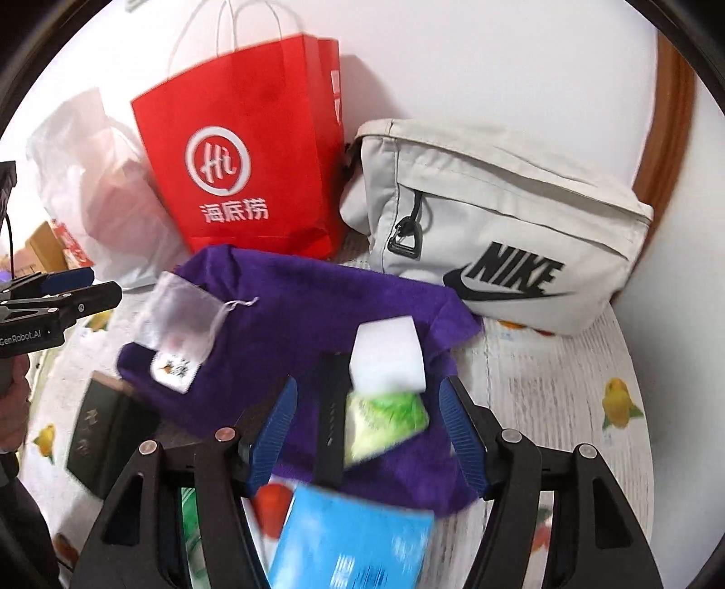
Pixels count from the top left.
Tell me how far into the scene the purple cloth at (295, 308) sits, measured from the camera.

11.7 inches

Estimate how far from the lens the blue pack at (358, 539) is.

4.6 inches

What's the z-distance of the sponge block at (388, 358) from the camera?

7.6 inches

Report the depth value at the spot at pixel (179, 113).

7.3 inches

For the spot at pixel (199, 191) and the spot at pixel (538, 246), whose distance to the camera is larger?

The spot at pixel (199, 191)

